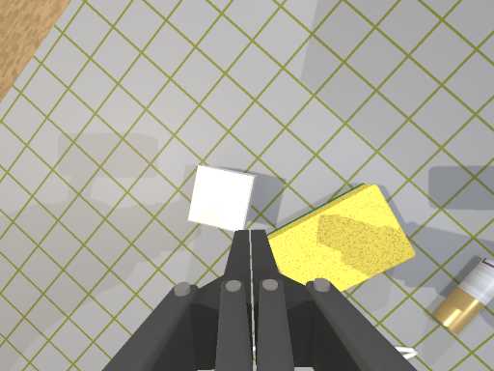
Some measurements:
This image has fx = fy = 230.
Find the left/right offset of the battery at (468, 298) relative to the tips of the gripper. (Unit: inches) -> right by 7.5 inches
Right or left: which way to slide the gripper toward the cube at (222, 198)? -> left
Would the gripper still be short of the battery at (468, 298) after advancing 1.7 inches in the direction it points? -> yes
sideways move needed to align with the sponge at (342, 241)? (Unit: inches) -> right by 3.2 inches
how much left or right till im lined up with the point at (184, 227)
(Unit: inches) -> left by 2.6 inches
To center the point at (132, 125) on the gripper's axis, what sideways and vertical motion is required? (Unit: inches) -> left by 4.8 inches; up by 2.7 inches
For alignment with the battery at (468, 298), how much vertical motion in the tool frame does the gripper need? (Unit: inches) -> down by 3.2 inches
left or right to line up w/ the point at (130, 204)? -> left
